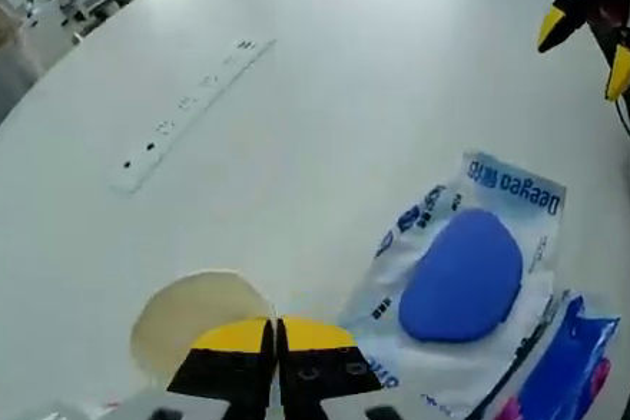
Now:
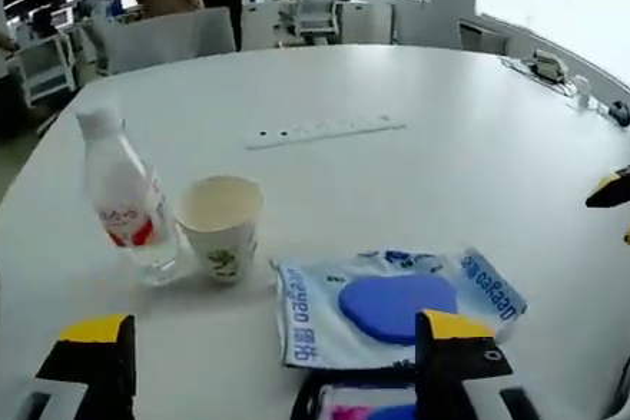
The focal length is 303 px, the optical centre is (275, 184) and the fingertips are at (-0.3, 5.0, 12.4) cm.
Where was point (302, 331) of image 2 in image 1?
[420, 401]
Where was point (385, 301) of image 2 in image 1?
[452, 284]
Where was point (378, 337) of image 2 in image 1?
[479, 335]
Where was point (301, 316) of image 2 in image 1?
[390, 382]
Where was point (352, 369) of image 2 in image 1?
[490, 390]
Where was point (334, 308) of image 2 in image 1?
[410, 345]
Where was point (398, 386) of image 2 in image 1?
[523, 355]
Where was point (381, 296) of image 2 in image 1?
[442, 282]
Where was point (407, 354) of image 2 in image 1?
[517, 329]
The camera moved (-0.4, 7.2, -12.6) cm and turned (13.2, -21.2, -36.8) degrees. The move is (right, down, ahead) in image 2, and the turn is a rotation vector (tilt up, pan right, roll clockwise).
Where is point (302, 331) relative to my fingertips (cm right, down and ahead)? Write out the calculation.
In image 1: (420, 401)
Lens distortion: too large to triangulate
Depth by eye ≈ 19.2 cm
Right of the camera ≈ 1.9 cm
Down from the camera ≈ 10.2 cm
Offset = (right, down, depth) − fingertips = (1.9, 10.2, 19.2) − (-0.3, 5.0, 12.4) = (2.2, 5.2, 6.8) cm
Is that point where the fingertips would close? no
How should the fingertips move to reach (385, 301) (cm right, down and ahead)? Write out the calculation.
In image 1: (452, 284)
Lens distortion: too large to triangulate
Depth by eye ≈ 22.1 cm
Right of the camera ≈ 8.9 cm
Down from the camera ≈ 9.5 cm
Offset = (right, down, depth) − fingertips = (8.9, 9.5, 22.1) − (-0.3, 5.0, 12.4) = (9.2, 4.5, 9.7) cm
Is that point where the fingertips would close? no
